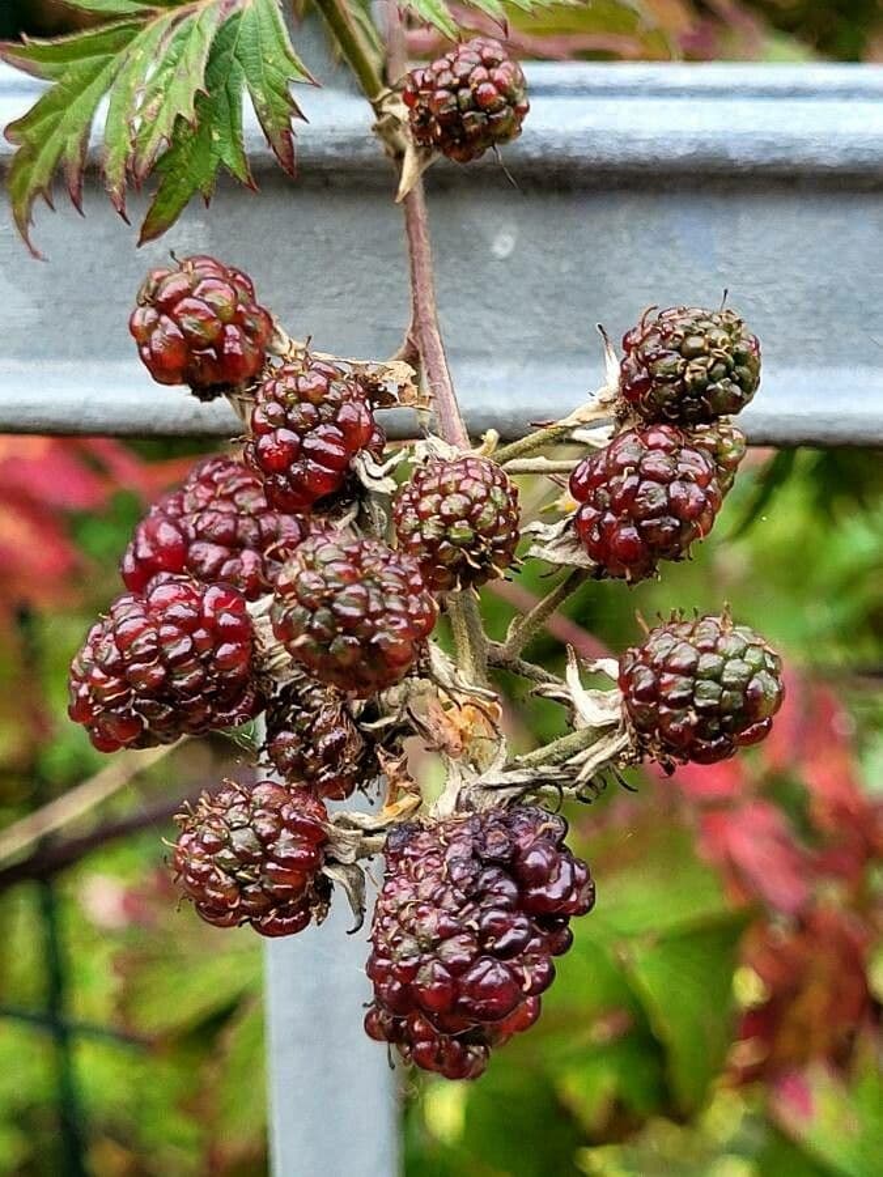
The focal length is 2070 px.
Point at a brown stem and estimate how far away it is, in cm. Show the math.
Location: (429, 322)
Opposite edges: (411, 188), (453, 445)
Apparent size = √((453 − 411)² + (445 − 188)²) = 260 px
Physical size ≈ 2.5 cm
Depth = focal length × physical size / apparent size = 2070 × 2.5 / 260 = 19.9 cm
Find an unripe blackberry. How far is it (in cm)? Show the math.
Location: (470, 934)
Opposite edges: (415, 1062), (527, 806)
Apparent size = √((527 − 415)² + (1062 − 806)²) = 279 px
Physical size ≈ 2.3 cm
Depth = focal length × physical size / apparent size = 2070 × 2.3 / 279 = 17.1 cm
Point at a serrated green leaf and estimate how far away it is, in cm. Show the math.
Location: (204, 139)
Opposite edges: (141, 243), (238, 16)
Apparent size = √((238 − 141)² + (243 − 16)²) = 247 px
Physical size ≈ 2.5 cm
Depth = focal length × physical size / apparent size = 2070 × 2.5 / 247 = 21.0 cm
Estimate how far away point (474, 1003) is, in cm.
16.8
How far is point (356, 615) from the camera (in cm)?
16.7
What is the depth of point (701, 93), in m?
0.220
